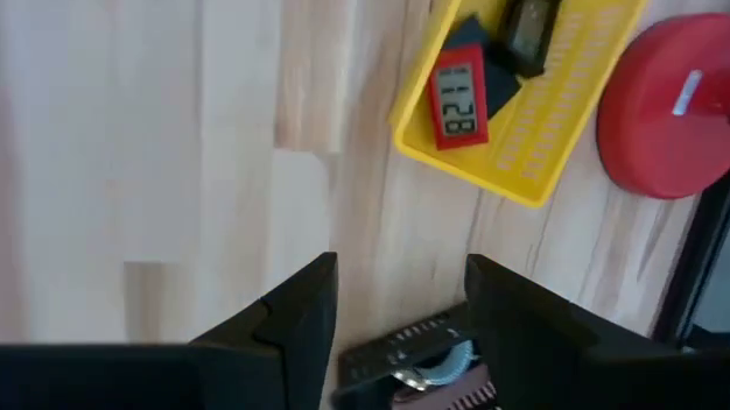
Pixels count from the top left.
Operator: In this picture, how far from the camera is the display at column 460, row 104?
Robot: Looks like 9.5 inches.
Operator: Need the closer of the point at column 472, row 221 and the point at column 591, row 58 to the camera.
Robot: The point at column 591, row 58 is in front.
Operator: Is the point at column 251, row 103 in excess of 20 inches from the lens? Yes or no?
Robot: no
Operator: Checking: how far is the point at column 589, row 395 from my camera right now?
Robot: Maybe 2.2 inches.
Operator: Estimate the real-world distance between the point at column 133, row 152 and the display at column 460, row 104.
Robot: Looks like 7.9 inches.
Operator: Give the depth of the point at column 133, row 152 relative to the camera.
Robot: The depth is 8.7 inches.
